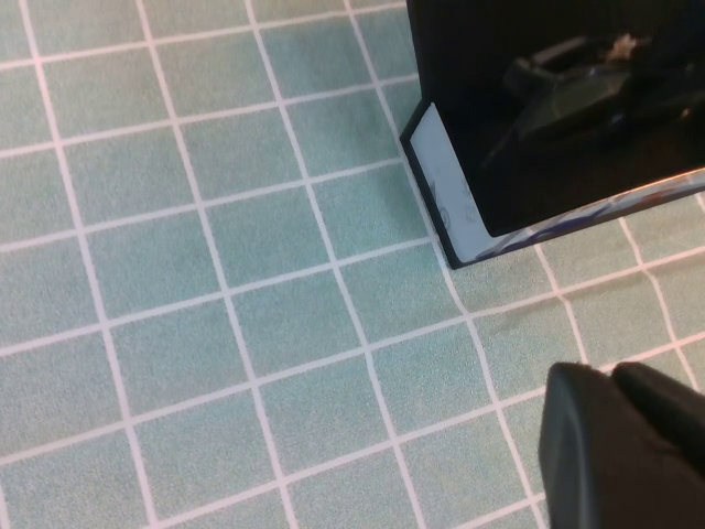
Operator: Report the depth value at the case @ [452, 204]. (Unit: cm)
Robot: 28cm
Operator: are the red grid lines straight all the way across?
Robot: The grid lines are white, not red, and some of them bend.
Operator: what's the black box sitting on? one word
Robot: Cloth
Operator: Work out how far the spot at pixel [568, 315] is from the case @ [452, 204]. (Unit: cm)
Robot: 7cm
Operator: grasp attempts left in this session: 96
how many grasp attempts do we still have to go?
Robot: 96 grasp attempts
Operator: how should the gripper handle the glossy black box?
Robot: Grip gently by the sides, avoid scratching the gloss
